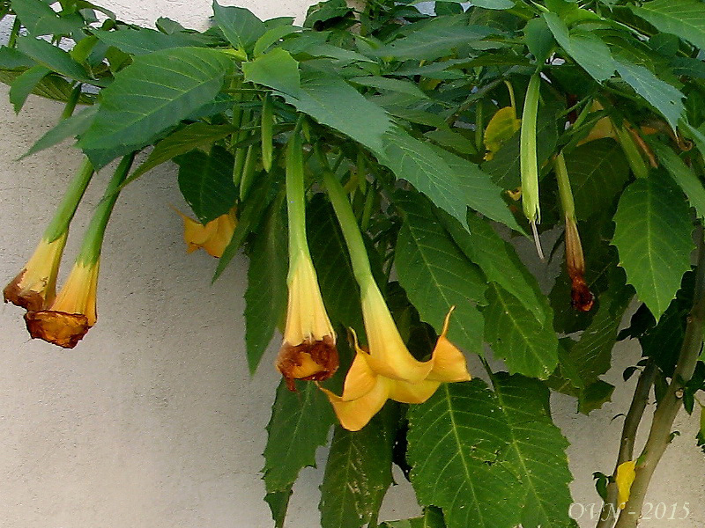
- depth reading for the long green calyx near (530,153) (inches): 36.5
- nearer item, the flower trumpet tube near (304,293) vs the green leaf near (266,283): flower trumpet tube
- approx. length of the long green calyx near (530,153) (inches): 5.5
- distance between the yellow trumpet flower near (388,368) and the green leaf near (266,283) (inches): 7.7
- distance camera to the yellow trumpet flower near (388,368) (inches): 35.2
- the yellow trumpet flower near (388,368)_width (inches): 4.8
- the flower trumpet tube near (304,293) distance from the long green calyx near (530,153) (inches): 10.0
